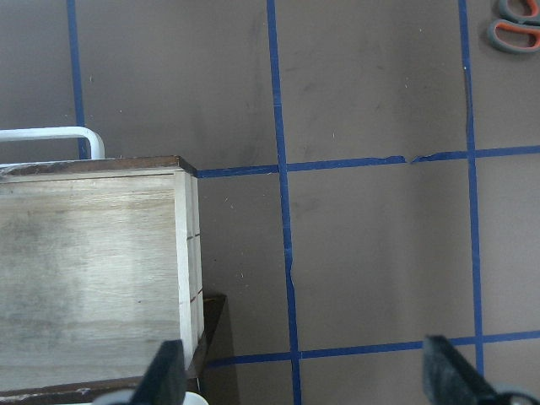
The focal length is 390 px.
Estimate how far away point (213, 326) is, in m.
0.39
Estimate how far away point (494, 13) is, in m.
0.48
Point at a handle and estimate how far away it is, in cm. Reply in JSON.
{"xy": [499, 24], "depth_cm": 47.8}
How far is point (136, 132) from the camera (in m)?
0.48
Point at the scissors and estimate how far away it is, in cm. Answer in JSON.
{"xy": [516, 23], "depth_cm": 48.2}
